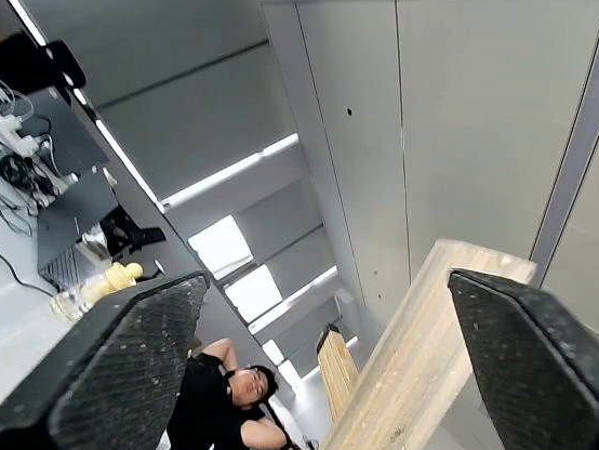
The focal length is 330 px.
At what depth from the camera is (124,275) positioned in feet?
2.541

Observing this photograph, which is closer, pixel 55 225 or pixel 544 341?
pixel 544 341

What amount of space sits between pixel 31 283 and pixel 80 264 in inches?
13.12

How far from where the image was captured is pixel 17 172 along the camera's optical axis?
97.0cm

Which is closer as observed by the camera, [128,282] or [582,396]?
[582,396]

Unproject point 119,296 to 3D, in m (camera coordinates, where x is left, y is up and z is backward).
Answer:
(0.039, -0.016, -0.074)

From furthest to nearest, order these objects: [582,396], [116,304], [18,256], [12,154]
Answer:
[12,154]
[18,256]
[116,304]
[582,396]

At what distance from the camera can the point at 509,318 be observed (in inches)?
2.57

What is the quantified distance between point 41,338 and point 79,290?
0.136m

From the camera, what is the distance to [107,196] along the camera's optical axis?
34.01 inches

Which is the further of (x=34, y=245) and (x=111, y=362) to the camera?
(x=34, y=245)

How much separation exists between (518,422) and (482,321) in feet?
0.075

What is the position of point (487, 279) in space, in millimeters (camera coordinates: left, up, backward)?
(-47, -14, -79)

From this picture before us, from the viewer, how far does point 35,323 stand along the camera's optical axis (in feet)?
2.091

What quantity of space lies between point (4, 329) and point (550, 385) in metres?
0.738

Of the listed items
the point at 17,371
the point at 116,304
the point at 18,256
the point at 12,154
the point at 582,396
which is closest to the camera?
the point at 582,396

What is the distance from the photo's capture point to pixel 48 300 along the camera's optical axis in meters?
0.740

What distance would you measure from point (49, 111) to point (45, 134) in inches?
3.39

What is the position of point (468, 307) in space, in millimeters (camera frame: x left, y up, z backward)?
(-45, -22, -84)

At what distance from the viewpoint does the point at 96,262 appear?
3.974ft

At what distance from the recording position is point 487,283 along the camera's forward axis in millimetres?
77

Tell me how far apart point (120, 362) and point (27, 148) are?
1.464 metres

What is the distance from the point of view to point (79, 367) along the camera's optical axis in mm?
54
